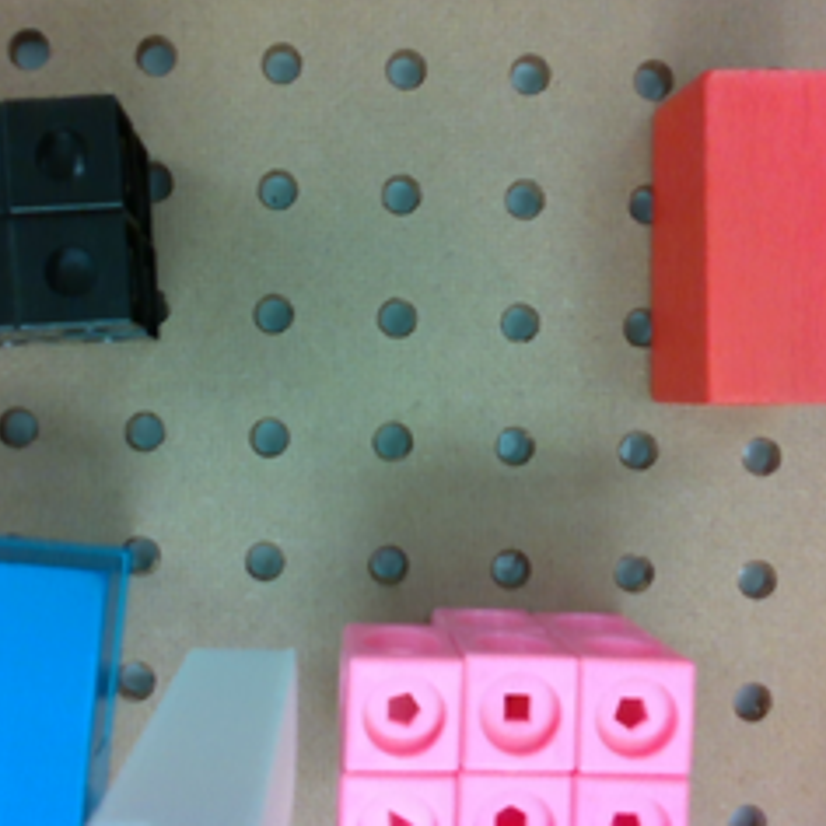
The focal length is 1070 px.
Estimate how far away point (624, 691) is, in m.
0.183
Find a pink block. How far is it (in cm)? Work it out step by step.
Location: (404, 670)
Edge pixels: (400, 628), (400, 768)
Size in pixels = 768 - 628 = 140 px
Actual size ≈ 2.5 cm
Distance from the camera = focal length · actual size / size in pixels = 1070 · 2.5 / 140 = 19.1 cm
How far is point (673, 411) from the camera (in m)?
0.222
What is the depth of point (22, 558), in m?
0.196
